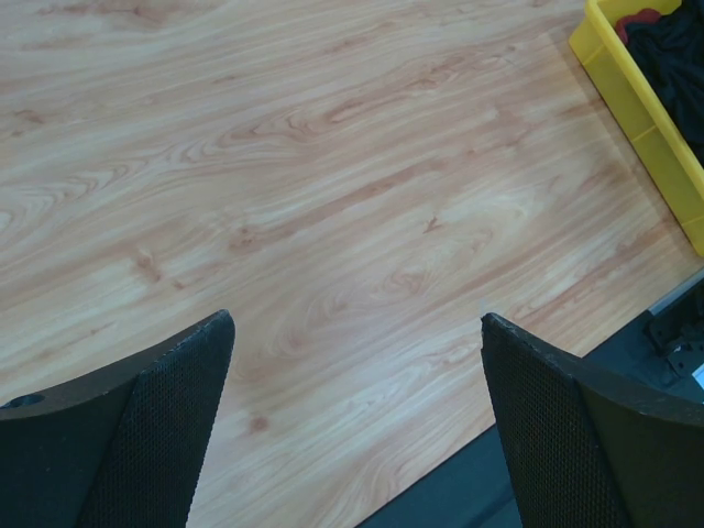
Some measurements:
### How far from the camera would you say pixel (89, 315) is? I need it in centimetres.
approx. 36cm

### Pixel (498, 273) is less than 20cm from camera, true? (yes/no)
no

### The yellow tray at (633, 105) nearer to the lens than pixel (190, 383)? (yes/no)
no

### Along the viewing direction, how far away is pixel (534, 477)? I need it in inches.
approx. 4in

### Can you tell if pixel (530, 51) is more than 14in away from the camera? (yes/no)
yes

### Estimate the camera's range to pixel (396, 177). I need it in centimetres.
approx. 47cm

